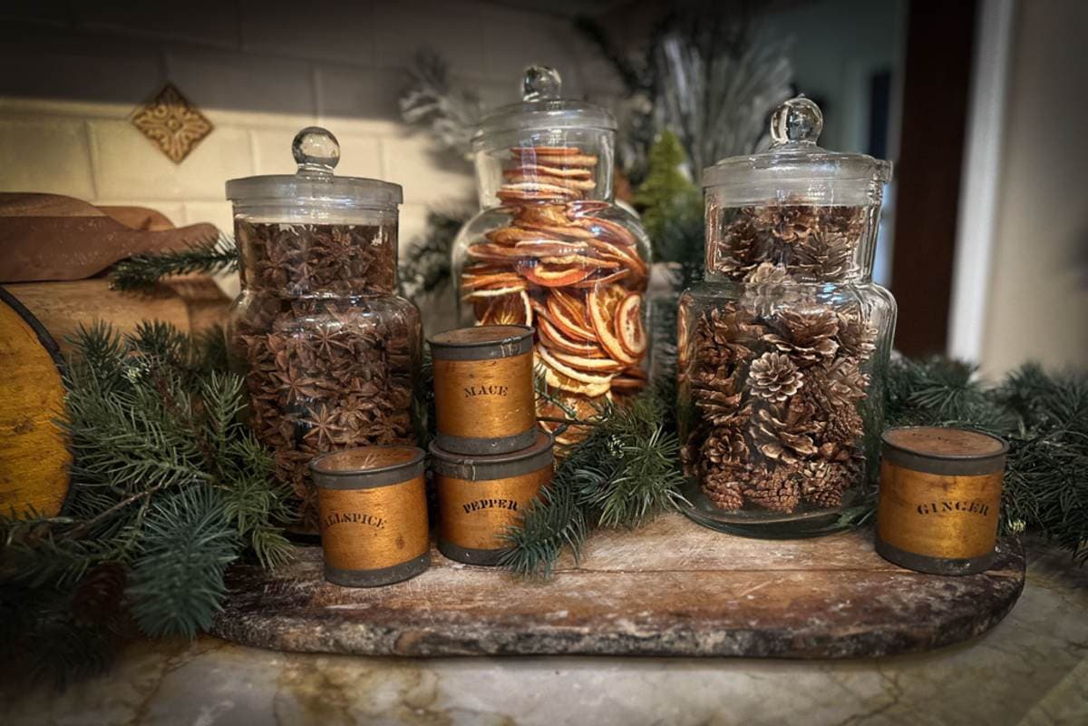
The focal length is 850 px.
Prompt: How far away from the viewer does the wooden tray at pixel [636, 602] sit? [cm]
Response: Approx. 50.9 cm.

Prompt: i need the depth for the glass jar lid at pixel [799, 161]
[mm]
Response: Approx. 561 mm.

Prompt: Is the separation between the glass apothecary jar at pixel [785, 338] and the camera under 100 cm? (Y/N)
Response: Y.

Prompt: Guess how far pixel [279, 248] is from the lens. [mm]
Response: Approx. 581 mm.

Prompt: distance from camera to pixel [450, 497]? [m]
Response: Approx. 0.559 m.

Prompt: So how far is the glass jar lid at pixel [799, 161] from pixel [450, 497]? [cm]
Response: Approx. 31.9 cm.

